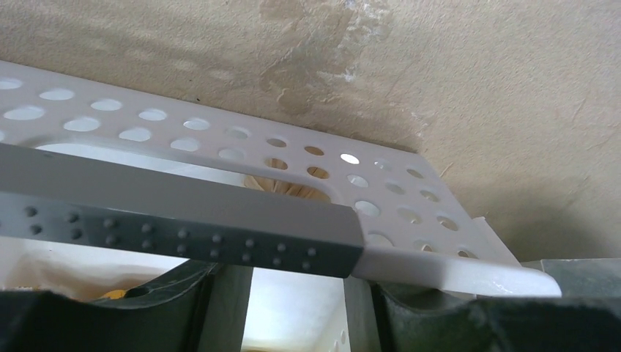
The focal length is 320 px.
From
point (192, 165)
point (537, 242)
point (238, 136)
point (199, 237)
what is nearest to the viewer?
point (199, 237)

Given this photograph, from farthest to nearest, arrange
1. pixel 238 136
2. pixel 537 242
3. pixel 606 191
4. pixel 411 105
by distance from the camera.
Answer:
pixel 537 242 > pixel 606 191 > pixel 411 105 > pixel 238 136

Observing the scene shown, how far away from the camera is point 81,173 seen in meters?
0.065

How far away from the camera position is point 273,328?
239mm

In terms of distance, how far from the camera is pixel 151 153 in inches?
3.60

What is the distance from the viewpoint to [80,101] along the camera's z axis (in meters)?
0.104

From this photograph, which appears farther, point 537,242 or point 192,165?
point 537,242

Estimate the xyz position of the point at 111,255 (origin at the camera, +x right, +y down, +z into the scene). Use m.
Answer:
(-0.118, 0.045, 0.181)

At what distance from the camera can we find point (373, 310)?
0.213ft

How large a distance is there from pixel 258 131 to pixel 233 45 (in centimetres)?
3.4

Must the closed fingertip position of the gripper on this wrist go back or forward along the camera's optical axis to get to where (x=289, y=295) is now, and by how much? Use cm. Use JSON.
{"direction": "forward", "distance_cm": 6.7}

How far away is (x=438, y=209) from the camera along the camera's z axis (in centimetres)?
11.4

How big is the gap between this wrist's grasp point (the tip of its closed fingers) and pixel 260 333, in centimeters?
13.9

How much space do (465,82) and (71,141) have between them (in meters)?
0.145

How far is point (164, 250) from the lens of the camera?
6.7 cm

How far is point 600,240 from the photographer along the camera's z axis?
0.685 ft

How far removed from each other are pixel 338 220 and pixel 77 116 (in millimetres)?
86

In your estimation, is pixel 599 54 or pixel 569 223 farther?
pixel 569 223

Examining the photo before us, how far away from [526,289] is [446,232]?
26 mm

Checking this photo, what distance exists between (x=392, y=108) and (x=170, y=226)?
109mm

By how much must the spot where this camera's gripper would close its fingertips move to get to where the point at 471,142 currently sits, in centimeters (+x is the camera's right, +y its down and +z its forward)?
(8.5, -4.2, 0.7)

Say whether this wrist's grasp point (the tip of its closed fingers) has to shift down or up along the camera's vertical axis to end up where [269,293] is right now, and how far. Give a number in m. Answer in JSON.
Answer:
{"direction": "down", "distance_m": 0.054}

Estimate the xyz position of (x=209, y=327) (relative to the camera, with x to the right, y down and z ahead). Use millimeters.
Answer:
(-25, 35, 73)

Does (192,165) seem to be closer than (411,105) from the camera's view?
Yes

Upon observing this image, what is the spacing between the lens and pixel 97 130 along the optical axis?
9.2 cm

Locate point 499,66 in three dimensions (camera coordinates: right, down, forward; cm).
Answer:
(7.9, -4.7, 13.4)
